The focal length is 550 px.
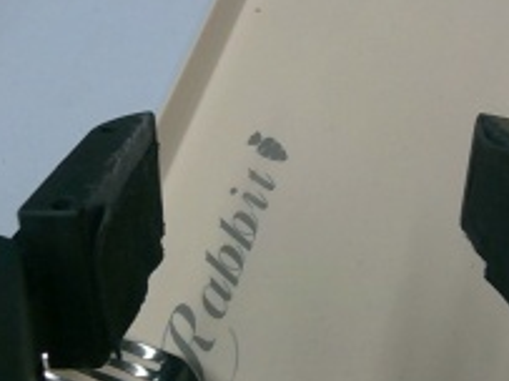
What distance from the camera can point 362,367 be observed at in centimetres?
16.0

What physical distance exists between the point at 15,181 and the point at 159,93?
8.4 cm

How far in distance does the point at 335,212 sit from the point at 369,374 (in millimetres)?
55

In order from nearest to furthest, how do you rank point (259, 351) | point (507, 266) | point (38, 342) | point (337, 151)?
point (38, 342), point (507, 266), point (259, 351), point (337, 151)

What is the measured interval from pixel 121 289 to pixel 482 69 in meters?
0.154

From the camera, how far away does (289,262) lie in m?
0.185

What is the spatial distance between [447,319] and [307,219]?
0.189 ft

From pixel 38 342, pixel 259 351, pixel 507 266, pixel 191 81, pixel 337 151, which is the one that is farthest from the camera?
pixel 191 81

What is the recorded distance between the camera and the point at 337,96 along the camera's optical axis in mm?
209

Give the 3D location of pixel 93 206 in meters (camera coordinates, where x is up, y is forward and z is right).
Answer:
(-0.002, 0.079, -0.023)

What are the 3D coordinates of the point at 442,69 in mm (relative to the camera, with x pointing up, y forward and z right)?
(44, 194, 69)

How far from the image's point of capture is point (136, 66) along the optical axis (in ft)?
0.898

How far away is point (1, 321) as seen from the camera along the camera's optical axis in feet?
0.210

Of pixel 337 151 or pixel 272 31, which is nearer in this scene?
pixel 337 151

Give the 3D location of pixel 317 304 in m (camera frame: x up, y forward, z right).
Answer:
(-0.036, 0.174, 0.020)

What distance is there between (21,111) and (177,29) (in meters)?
0.098

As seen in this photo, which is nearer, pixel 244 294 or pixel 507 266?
pixel 507 266

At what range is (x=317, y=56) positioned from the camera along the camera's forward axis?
8.75 inches

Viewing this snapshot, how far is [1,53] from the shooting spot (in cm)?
33.6

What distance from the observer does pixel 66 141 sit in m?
0.269

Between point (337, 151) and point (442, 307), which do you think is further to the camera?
point (337, 151)

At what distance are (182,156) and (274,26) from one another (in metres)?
0.072

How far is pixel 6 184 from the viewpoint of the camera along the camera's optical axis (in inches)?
10.79
